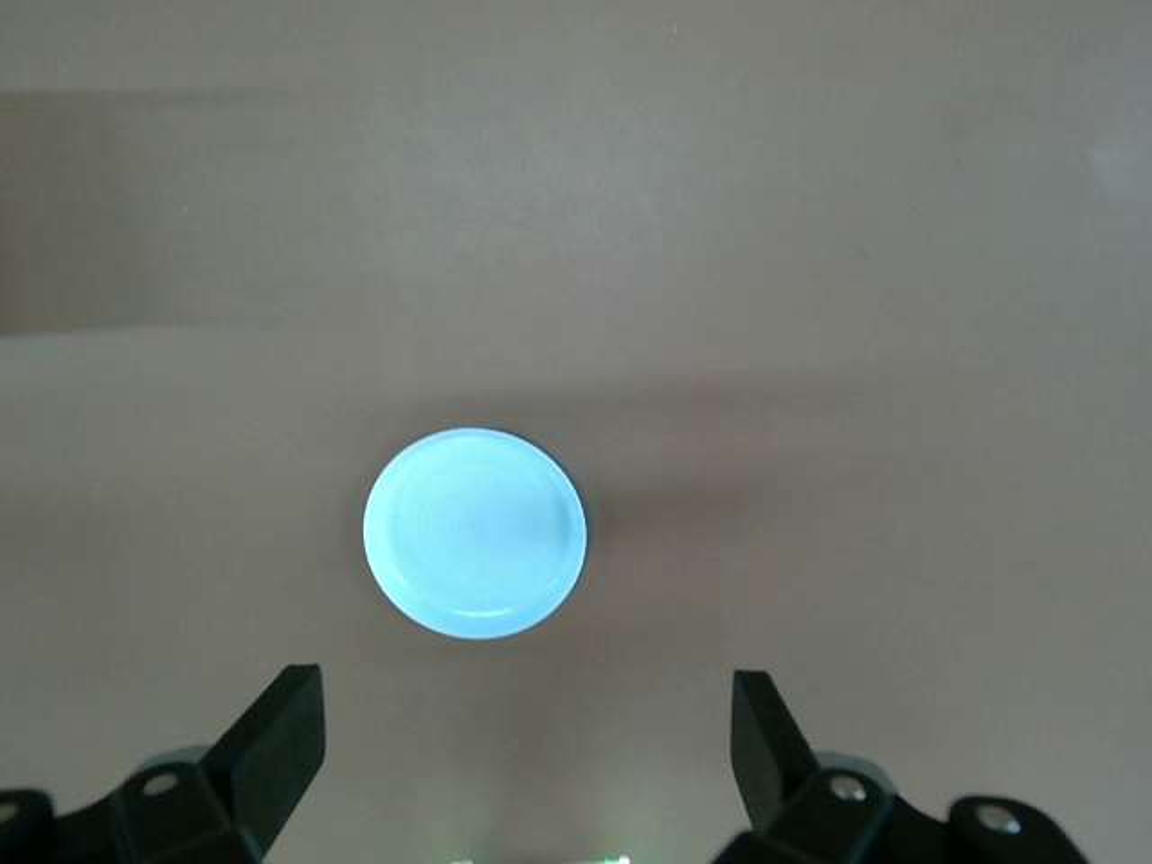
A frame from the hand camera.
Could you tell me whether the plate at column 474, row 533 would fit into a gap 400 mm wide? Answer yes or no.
yes
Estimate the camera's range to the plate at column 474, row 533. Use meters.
about 0.59 m
